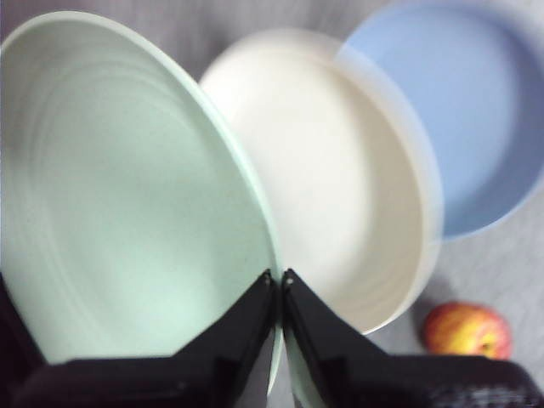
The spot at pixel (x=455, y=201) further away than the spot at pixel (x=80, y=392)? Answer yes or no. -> yes
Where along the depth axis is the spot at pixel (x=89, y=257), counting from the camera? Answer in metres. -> about 0.198 m
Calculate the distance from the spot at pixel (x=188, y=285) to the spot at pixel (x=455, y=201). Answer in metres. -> about 0.263 m
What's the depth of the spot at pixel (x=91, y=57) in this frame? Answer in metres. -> about 0.145 m
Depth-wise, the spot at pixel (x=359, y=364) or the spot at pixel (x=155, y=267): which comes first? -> the spot at pixel (x=359, y=364)
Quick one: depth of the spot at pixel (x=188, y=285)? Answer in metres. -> about 0.174 m
